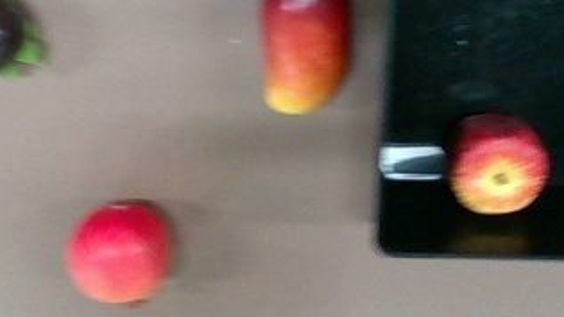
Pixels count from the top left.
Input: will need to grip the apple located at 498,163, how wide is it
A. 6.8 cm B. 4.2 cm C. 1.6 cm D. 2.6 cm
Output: A
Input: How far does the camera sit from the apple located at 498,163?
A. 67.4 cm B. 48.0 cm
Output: B
